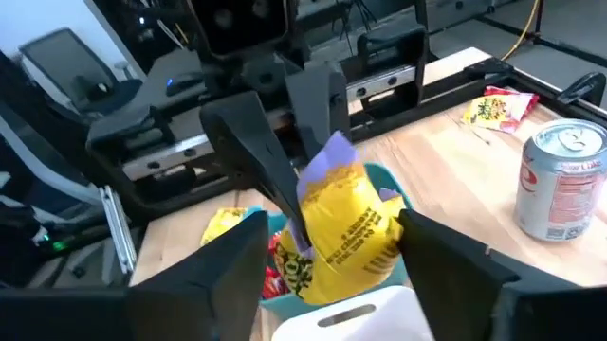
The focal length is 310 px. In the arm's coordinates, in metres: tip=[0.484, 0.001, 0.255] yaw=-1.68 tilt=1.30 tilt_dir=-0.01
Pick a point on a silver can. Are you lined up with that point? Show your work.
Silver can: at (563, 165)
Spot straight below the gripper: (339, 223)
Error right in the picture ≈ 0.174 m
Error up in the picture ≈ 0.138 m
Picture right, in the arm's axes = (cos(yaw), sin(yaw)) = (cos(-1.68), sin(-1.68)) = (-0.109, -0.994)
Picture up, in the arm's axes = (-sin(yaw), cos(yaw)) = (0.994, -0.109)
Move = error right · picture right + error up · picture up = 0.174 · (-0.109, -0.994) + 0.138 · (0.994, -0.109) = (0.118, -0.188) m
Goal = tip + move = (0.484, 0.001) + (0.118, -0.188) = (0.602, -0.187) m
Length of the move = √(0.118² + (-0.188)²) = 0.222 m
Lined up (within 0.02 m)? 0.222 ≥ 0.02, so no
